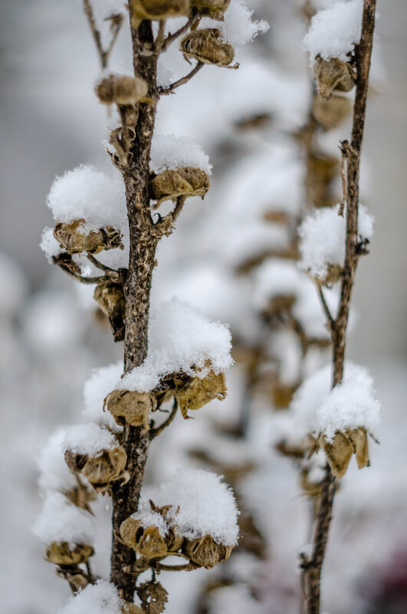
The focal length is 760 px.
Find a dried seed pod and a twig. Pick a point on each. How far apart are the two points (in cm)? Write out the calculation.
Dried seed pod: pixel (86, 238), depth ≈ 19.0 cm
Twig: pixel (181, 80), depth ≈ 19.0 cm
Offset in the image plane ≈ 4.6 cm
Depth offset = 19.0 - 19.0 = 0.0 cm
Total distance = √(offset in the image plane² + depth offset²) = √(4.6² + 0.0²) = 4.6 cm
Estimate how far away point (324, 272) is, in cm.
23.5
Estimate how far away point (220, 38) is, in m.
0.191
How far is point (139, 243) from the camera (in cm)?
19.2
